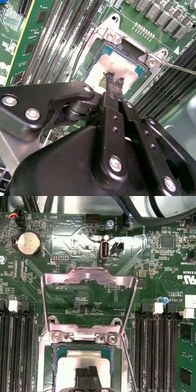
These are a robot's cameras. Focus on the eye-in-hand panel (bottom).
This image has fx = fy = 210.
1. How far off is the thin lever near column 130, row 360 from whoever took this picture, in millimeters? Just the number.
178
2. quick check: the spot at pixel column 14, row 308 or the spot at pixel column 84, row 233 closer to cam?
spot at pixel column 14, row 308
3. Find the depth of the chip near column 81, row 359. I need it in millimeters. Just the number.
165
4. How far into the scene is the spot at pixel column 188, row 371, counting from the camera, in millimeters? Just the number.
165
5. closest to cam between the spot at pixel column 52, row 197 and the spot at pixel column 183, row 347?
spot at pixel column 183, row 347
6. What's the distance from my viewpoint to the spot at pixel column 20, row 205, in millimeters? Just the number.
194
7. From where this photo was taken, how far away is the spot at pixel column 3, row 270, in millimeters? Just the number.
173
